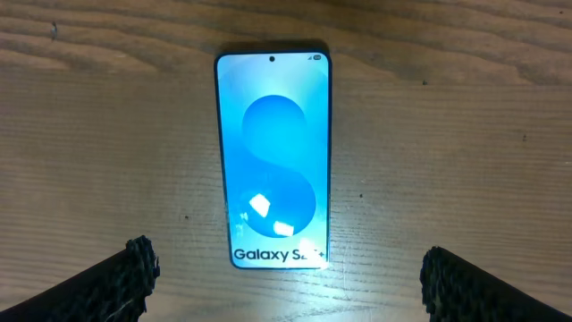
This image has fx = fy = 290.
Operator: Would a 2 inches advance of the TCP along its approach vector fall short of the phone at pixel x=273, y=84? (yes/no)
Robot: Yes
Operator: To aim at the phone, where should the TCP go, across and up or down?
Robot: 0.4 inches to the left, then 1.3 inches up
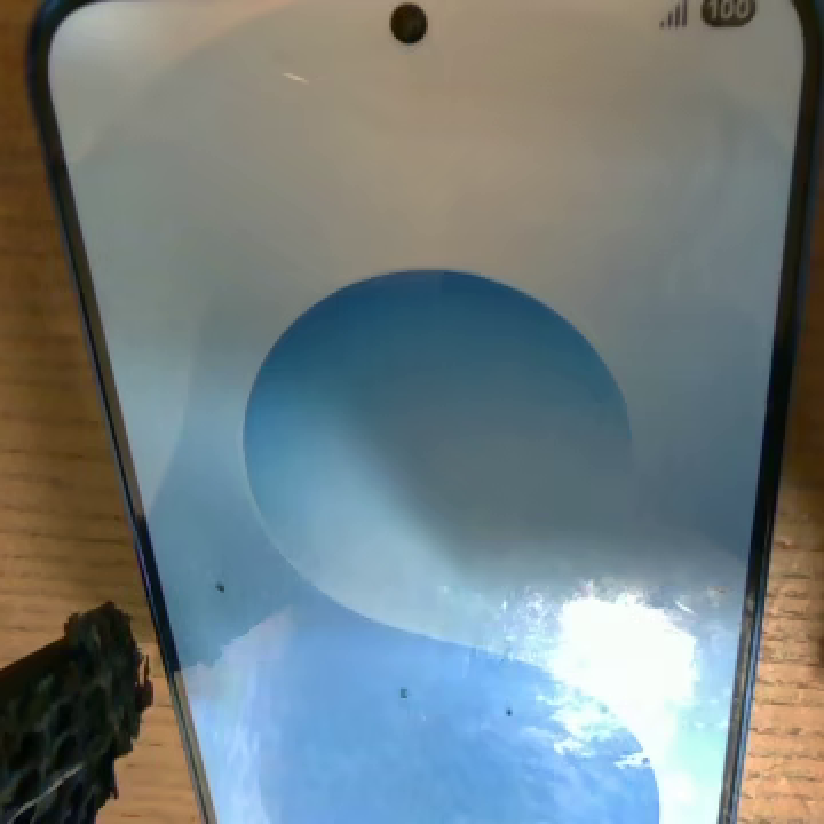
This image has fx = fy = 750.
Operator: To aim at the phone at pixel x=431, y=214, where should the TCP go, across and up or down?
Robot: 0.2 inches to the left, then 2.3 inches up
